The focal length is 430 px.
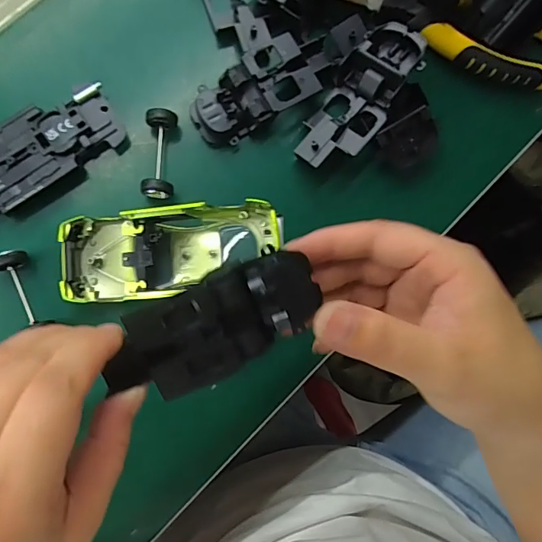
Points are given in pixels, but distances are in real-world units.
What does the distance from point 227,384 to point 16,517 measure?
16.1 centimetres

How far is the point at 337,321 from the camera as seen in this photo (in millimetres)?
159

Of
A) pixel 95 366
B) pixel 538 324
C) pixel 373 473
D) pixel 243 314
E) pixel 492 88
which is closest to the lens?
pixel 95 366

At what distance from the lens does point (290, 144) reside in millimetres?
296

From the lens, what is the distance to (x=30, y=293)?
0.263 meters

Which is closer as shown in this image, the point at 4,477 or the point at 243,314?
the point at 4,477

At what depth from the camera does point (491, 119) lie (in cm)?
31.5

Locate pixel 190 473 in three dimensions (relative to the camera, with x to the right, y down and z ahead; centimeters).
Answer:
(-5.2, 13.0, 27.8)

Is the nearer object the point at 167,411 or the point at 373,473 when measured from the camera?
the point at 167,411

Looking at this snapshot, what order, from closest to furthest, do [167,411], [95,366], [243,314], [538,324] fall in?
1. [95,366]
2. [243,314]
3. [167,411]
4. [538,324]

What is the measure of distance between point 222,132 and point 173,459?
210 millimetres

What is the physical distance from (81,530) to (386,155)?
0.266 m

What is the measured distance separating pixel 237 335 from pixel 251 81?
177mm

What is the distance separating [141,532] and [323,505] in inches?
5.46

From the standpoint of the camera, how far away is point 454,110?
1.013 ft

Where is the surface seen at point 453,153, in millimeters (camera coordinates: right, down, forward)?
(129, -83, 306)

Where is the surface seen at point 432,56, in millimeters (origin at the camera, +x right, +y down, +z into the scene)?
(112, -148, 300)

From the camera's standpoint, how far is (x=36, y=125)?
0.865 ft

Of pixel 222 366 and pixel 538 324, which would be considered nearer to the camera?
pixel 222 366

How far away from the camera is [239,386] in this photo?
28.3cm

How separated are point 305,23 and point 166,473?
313 mm

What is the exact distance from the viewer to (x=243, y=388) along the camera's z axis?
0.283 meters

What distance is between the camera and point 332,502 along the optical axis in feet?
1.108
